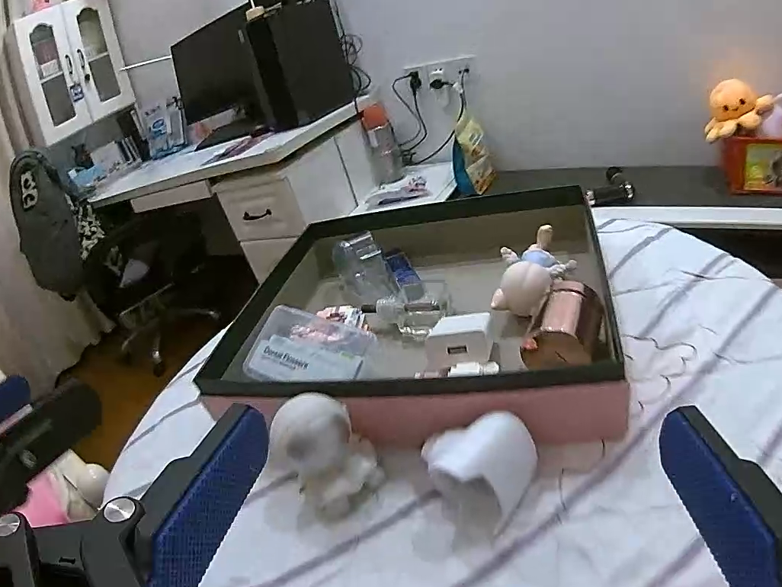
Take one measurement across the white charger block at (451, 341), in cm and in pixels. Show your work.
Actual size ≈ 4.4 cm
Opposite edges: (425, 344), (494, 337)
Size in the image = √((494 − 425)² + (344 − 337)²) = 69 px
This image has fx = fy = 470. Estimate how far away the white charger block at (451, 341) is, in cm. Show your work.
Depth = focal length × actual size ÷ size in the image = 470 × 4.4 ÷ 69 = 30.0 cm
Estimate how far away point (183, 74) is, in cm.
152.6
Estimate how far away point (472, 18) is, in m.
1.262
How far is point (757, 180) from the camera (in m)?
1.031
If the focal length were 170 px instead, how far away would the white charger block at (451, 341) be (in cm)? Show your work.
Depth = focal length × actual size ÷ size in the image = 170 × 4.4 ÷ 69 = 10.8 cm
